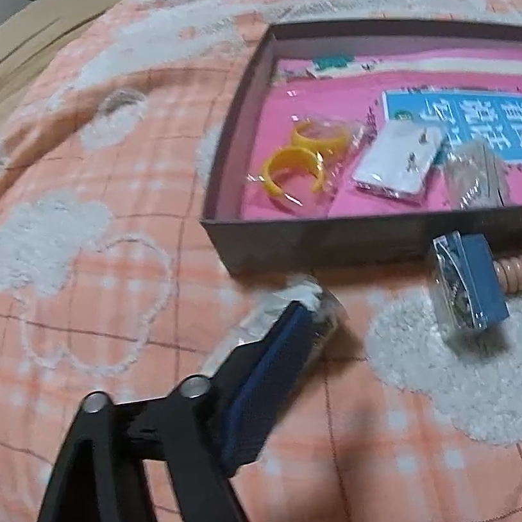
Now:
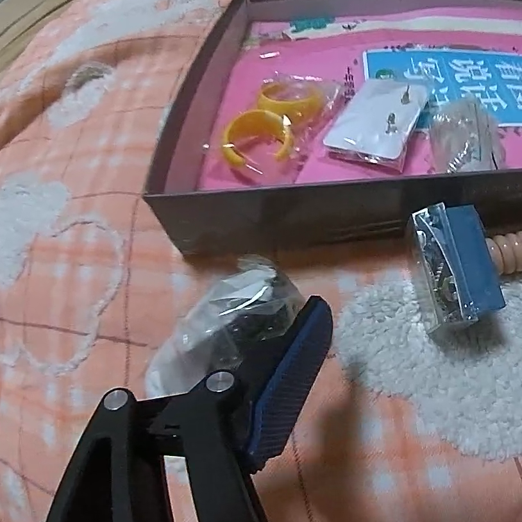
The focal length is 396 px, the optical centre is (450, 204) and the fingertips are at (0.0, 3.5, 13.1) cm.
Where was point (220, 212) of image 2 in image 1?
[265, 237]
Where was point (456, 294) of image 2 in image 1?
[469, 307]
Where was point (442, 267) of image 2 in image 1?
[458, 284]
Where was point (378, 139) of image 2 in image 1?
[400, 176]
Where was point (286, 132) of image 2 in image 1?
[320, 168]
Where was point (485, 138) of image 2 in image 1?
[492, 177]
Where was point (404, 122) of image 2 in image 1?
[422, 160]
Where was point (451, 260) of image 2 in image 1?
[465, 279]
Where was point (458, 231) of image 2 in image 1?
[470, 255]
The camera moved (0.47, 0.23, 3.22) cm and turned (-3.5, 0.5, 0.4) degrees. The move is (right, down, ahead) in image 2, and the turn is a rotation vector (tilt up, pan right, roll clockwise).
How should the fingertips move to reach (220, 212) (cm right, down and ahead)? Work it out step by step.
Match in image 1: (265, 237)
Lens distortion: too large to triangulate
Estimated depth: about 13.0 cm
Right of the camera: about -8.6 cm
Down from the camera: about 0.3 cm
Offset = (right, down, depth) - fingertips = (-8.6, 0.3, 13.0) - (0.0, 3.5, 13.1) = (-8.6, -3.2, -0.1) cm
Between the fingers? no
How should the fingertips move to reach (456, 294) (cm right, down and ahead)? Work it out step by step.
Match in image 1: (469, 307)
Lens distortion: too large to triangulate
Estimated depth: about 13.3 cm
Right of the camera = (x - centre x) * depth / focal length = (456 - 450) * 13.3 / 396 = 0.2 cm
Down from the camera = (y - centre y) * depth / focal length = (294 - 204) * 13.3 / 396 = 3.0 cm
Offset = (right, down, depth) - fingertips = (0.2, 3.0, 13.3) - (0.0, 3.5, 13.1) = (0.2, -0.5, 0.2) cm
Between the fingers? yes
